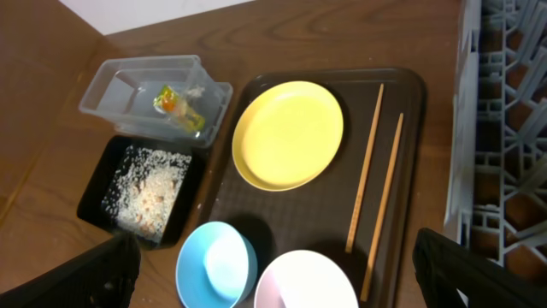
**Question:** Which side would I find the plate @ [289, 128] on relative to my fingers, left or right?
**Answer:** right

**Question:** How far is the chopstick @ [399, 124] in front of your fingers, counting only the direction they point?
**Answer:** 10.9 in

**Question:** is the gripper right of the chopstick @ [399, 124]
(Y/N)
**Answer:** N

